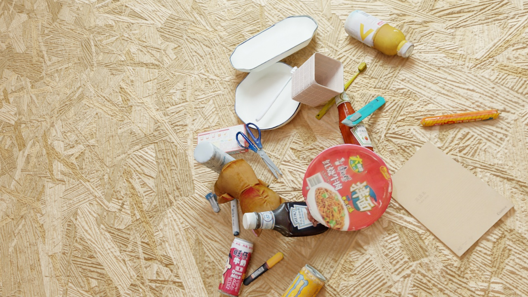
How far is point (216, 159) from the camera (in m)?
0.96
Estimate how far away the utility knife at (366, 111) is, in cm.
89.9
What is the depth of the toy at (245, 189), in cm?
93.3
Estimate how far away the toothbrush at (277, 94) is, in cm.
100.6
